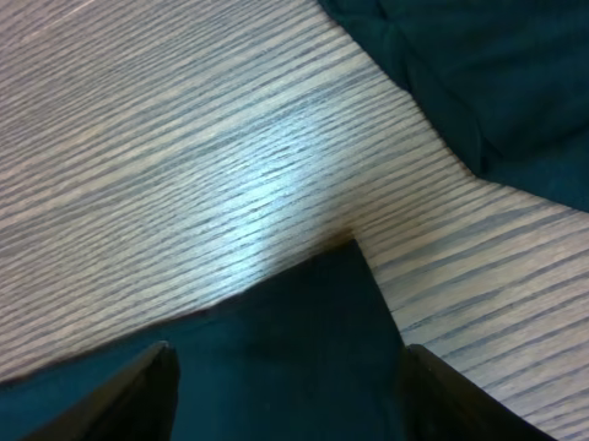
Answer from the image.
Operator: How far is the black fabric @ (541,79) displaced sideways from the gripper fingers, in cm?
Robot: 11 centimeters to the right
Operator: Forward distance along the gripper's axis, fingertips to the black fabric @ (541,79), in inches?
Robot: Approx. 4 inches
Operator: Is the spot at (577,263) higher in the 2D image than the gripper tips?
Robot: Yes
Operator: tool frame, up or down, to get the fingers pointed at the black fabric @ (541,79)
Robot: Up
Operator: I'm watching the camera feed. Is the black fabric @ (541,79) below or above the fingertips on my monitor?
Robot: Above
